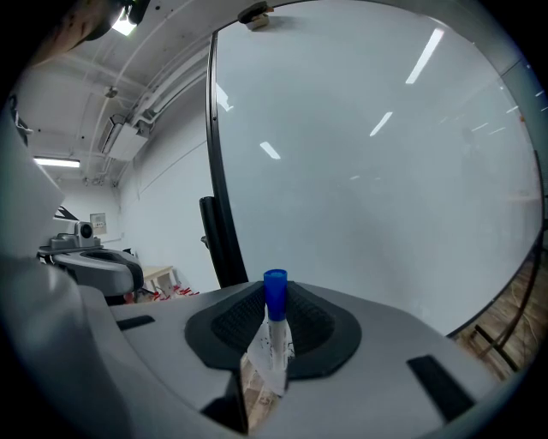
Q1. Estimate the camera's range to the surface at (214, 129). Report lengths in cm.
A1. About 15.0 cm from the camera.

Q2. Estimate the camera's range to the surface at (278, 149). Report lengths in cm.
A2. About 12.8 cm from the camera.

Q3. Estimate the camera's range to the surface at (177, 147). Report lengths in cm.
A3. About 143.6 cm from the camera.

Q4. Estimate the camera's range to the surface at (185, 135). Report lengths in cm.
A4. About 138.4 cm from the camera.

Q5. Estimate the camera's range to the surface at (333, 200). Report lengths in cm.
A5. About 11.7 cm from the camera.

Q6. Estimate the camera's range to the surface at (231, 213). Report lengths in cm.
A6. About 15.1 cm from the camera.

